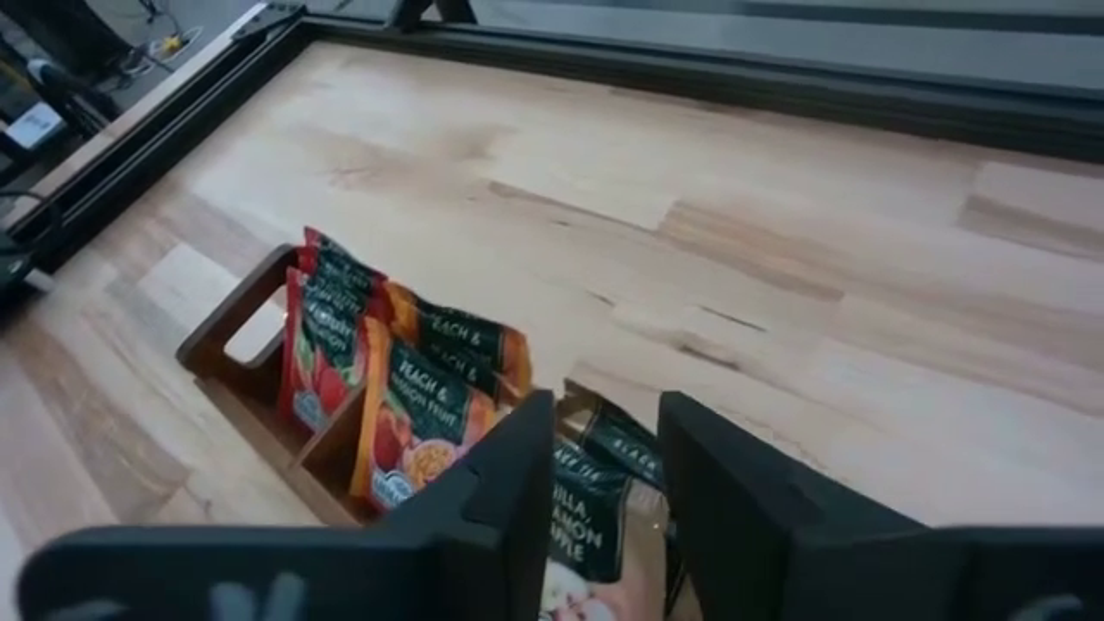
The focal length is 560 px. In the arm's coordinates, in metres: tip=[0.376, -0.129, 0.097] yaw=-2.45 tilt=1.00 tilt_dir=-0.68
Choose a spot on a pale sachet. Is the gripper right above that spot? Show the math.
Pale sachet: pixel (587, 504)
Spot straight below the gripper: (646, 484)
Offset right in the picture ≈ -0.016 m
Offset up in the picture ≈ -0.005 m
Picture right, in the arm's axes = (cos(yaw), sin(yaw)) = (cos(-2.45), sin(-2.45)) = (-0.770, -0.638)
Picture up, in the arm's axes = (-sin(yaw), cos(yaw)) = (0.638, -0.770)
Move = offset right × picture right + offset up × picture up = -0.016 × (-0.770, -0.638) + (-0.005) × (0.638, -0.770) = (0.009, 0.014) m
Target = tip + move = (0.376, -0.129) + (0.009, 0.014) = (0.385, -0.115) m
Distance to move = √(0.009² + 0.014²) = 0.017 m
Lined up (within 0.02 m)? 0.017 < 0.02, so yes
